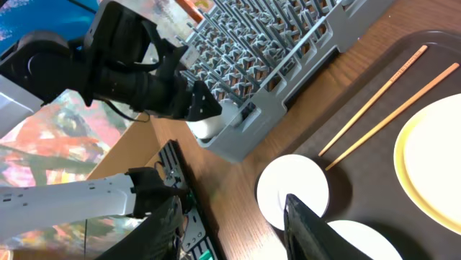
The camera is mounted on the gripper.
Work out how far the gripper fingertips are from the yellow plate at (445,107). Report lengths in meters.
The gap is 0.373 metres.
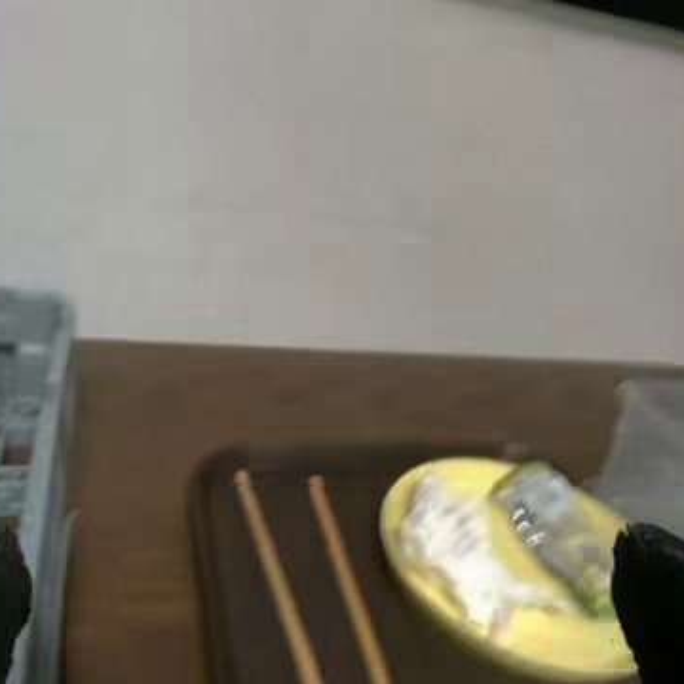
Work out how far the gripper fingertips are from the round yellow plate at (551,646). Report lengths in meters.
The gap is 0.314 metres.
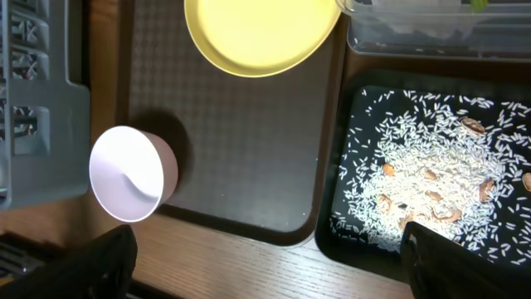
Work out how far the gripper fingertips are from the yellow plate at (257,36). Report lengths in meters.
The gap is 0.269 metres.
